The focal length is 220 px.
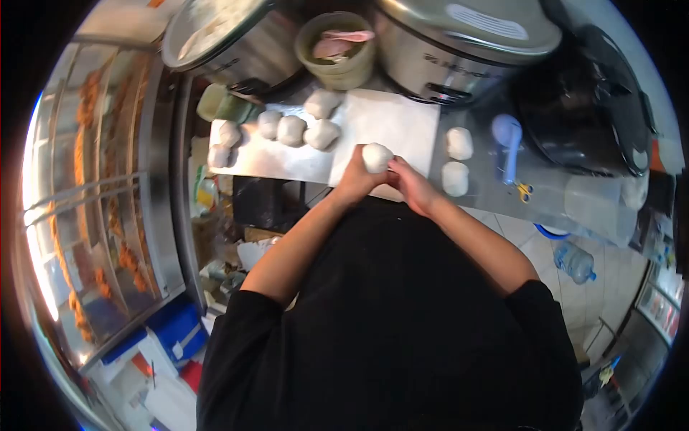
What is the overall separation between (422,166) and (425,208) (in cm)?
21.1

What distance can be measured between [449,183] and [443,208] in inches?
7.16

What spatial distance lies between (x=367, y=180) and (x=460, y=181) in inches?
10.52

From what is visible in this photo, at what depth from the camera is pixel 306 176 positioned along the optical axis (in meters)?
0.62

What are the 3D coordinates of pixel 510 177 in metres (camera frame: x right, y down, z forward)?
(0.440, -0.132, 0.504)

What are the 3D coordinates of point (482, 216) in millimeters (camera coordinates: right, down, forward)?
(913, -55, 1402)

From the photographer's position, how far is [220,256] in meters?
1.43

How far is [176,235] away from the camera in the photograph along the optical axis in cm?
73.4

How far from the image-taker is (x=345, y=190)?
1.379 feet

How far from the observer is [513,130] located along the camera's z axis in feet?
1.51

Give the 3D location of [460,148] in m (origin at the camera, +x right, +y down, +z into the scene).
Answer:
(0.261, -0.188, 0.481)

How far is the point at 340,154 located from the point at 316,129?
9.7 cm

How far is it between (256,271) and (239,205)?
921 mm

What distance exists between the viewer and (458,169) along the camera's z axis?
0.52 meters

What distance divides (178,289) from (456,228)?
1.15 metres

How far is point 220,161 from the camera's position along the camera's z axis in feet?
1.95

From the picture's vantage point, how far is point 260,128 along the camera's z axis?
1.808 feet

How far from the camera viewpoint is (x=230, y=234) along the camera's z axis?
4.925 ft
